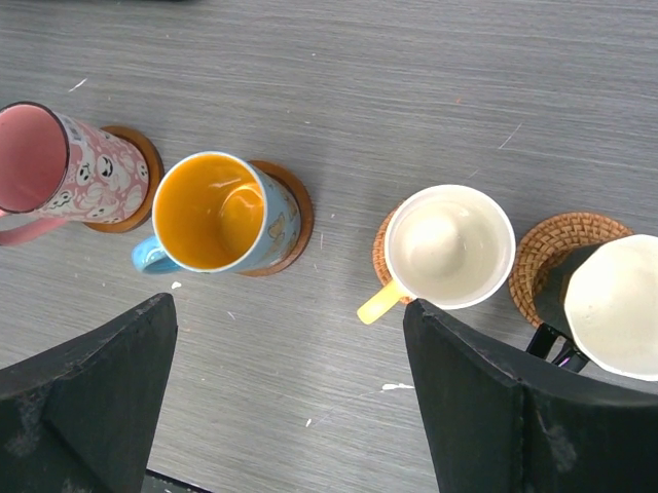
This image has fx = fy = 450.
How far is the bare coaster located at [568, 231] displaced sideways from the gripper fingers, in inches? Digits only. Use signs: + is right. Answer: 8.8
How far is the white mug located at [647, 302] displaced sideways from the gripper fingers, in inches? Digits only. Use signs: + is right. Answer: 8.8
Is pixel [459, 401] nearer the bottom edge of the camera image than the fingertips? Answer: yes
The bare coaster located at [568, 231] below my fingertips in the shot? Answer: no
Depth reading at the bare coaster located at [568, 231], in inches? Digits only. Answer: 14.1
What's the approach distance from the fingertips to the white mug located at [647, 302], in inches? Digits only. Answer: 2.8
